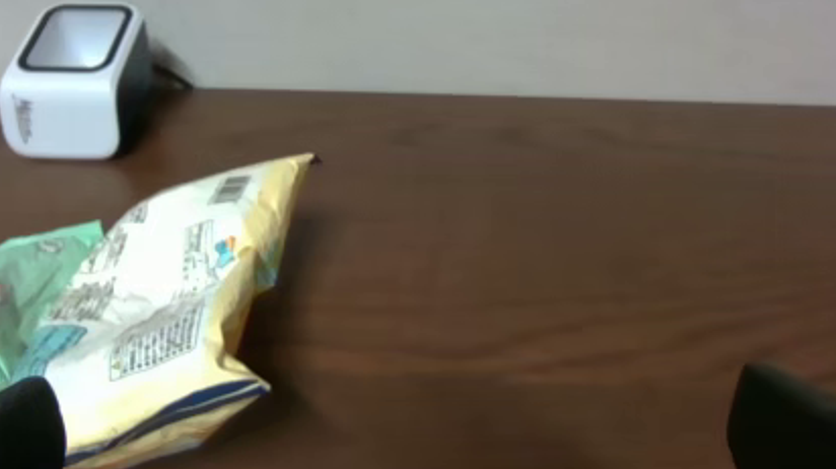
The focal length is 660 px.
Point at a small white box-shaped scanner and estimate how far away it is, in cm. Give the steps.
Position in the image: (78, 76)
Opposite edges: (1, 81), (149, 81)
Apparent size = 149 − 1 = 148 px
Physical size ≈ 10.6 cm
Distance from the camera = focal length × physical size ÷ apparent size = 660 × 10.6 ÷ 148 = 47.3 cm
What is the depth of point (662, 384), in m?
0.317
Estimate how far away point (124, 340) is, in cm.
26.7
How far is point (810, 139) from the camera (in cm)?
54.4
